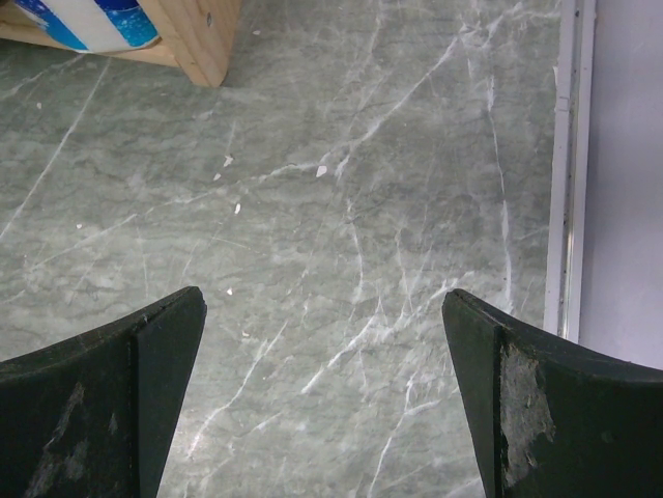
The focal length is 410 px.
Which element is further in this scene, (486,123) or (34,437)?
(486,123)

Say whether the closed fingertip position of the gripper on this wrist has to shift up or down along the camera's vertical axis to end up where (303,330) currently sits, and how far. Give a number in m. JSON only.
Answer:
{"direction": "down", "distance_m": 0.050}

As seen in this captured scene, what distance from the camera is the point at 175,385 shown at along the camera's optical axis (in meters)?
0.121

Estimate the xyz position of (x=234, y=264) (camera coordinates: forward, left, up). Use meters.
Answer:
(0.329, 0.084, -0.014)

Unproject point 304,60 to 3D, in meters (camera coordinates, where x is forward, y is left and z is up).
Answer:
(0.346, 0.030, 0.158)

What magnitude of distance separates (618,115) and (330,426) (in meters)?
0.351

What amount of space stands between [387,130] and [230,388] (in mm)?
246

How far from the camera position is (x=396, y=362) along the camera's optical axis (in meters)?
0.326

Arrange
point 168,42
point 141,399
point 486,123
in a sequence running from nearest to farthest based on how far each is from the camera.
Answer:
point 141,399 → point 168,42 → point 486,123

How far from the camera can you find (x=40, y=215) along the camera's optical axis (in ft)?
1.075

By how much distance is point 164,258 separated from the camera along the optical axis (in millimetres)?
328

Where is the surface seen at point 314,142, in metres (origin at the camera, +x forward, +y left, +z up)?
(0.340, 0.021, 0.086)

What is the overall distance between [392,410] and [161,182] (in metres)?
0.263

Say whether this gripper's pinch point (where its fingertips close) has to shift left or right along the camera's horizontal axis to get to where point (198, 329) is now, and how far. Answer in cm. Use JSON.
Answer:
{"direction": "left", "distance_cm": 4.6}

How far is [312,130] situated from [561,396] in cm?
30.0

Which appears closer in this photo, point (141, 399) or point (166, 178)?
point (141, 399)

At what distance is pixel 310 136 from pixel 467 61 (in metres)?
0.152

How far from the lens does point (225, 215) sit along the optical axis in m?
0.332

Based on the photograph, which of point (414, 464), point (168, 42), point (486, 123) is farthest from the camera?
point (486, 123)

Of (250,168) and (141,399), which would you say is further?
(250,168)

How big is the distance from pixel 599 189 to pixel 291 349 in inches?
11.65

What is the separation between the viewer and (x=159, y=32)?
24.7 cm

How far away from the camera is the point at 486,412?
112 mm

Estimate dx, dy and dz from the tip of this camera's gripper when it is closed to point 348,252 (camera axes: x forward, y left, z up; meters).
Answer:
(0.183, -0.011, 0.012)

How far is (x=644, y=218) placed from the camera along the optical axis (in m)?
0.309

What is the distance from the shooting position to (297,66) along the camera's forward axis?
1.134 feet

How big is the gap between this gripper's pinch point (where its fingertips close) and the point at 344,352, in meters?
0.188
